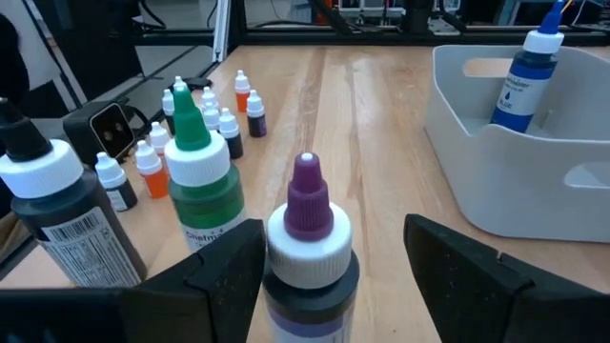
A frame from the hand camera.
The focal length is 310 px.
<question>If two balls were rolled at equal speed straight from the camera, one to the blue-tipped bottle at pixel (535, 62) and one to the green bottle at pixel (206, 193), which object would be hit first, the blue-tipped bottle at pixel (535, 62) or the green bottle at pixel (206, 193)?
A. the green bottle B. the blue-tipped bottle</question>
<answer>A.</answer>
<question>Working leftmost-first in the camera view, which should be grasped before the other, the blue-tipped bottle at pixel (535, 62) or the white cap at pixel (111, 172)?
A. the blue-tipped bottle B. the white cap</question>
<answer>B.</answer>
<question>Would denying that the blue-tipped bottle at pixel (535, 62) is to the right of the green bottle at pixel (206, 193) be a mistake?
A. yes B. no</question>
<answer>A.</answer>
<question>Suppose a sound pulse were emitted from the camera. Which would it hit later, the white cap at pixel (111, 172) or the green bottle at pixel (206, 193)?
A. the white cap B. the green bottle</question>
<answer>A.</answer>
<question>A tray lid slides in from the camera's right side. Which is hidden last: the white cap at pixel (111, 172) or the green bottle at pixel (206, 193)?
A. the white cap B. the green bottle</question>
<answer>A.</answer>
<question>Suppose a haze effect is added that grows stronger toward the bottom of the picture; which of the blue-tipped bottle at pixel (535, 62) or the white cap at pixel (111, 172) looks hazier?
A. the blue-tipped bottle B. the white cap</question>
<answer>B.</answer>
